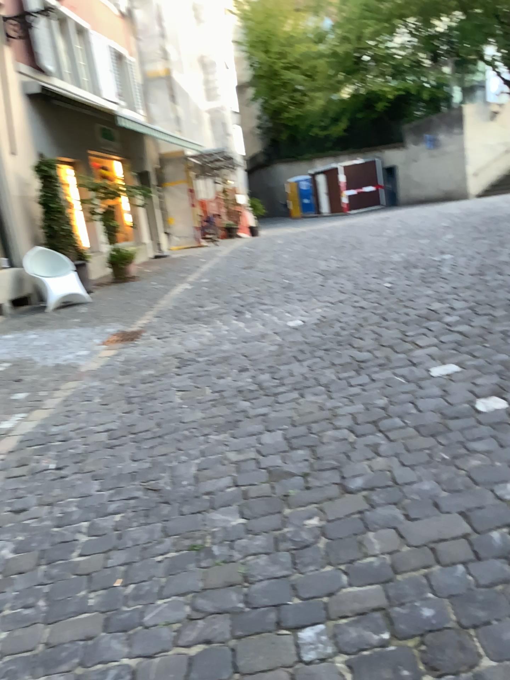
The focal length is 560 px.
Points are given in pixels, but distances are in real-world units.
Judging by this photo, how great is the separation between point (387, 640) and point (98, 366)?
145 inches

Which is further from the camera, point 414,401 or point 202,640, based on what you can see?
point 414,401

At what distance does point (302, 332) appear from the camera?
456 cm

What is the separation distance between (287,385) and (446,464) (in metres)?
1.37

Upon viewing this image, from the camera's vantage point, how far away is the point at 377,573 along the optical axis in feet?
5.81

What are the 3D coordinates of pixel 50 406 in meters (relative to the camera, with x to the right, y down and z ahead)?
(-1.45, 0.53, 4.03)

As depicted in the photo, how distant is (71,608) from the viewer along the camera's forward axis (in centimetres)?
194

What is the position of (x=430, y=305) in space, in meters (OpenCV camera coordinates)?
(1.41, -0.22, 4.49)

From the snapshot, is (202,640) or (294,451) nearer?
(202,640)

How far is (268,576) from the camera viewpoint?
1.88 metres

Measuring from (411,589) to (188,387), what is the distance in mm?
2379

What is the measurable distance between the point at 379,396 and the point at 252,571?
141 centimetres

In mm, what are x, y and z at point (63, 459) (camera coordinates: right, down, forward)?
(-1055, 705, 3129)

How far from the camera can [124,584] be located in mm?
1991

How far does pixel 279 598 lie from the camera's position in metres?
1.77

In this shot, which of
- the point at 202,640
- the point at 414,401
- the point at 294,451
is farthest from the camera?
the point at 414,401

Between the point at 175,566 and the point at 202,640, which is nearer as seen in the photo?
the point at 202,640

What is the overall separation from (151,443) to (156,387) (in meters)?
0.92

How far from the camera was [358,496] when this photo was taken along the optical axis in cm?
219

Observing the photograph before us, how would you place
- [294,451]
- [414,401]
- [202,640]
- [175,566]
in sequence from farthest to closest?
[414,401], [294,451], [175,566], [202,640]

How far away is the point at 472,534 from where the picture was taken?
1.84 meters

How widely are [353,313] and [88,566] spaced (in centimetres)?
320

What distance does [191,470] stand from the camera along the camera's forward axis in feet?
8.85
